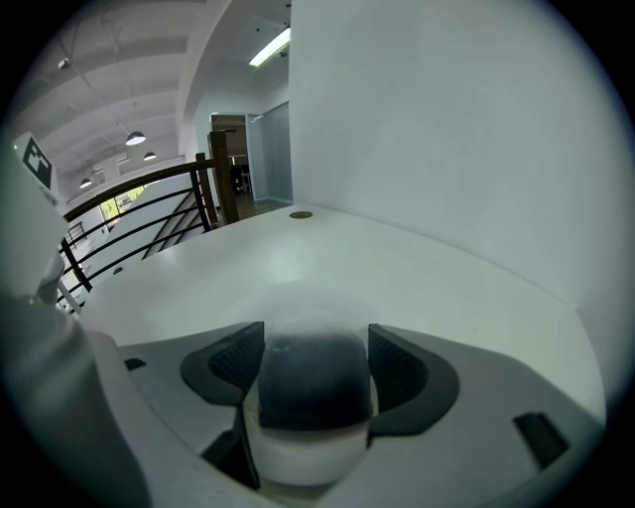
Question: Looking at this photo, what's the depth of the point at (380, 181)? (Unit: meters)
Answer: Approximately 0.309 meters.

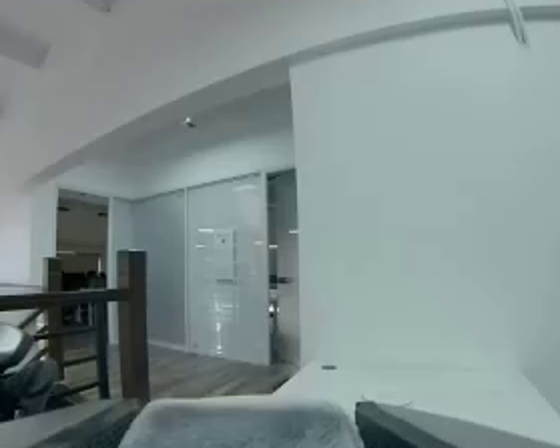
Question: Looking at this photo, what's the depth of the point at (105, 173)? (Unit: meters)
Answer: Approximately 4.886 meters.

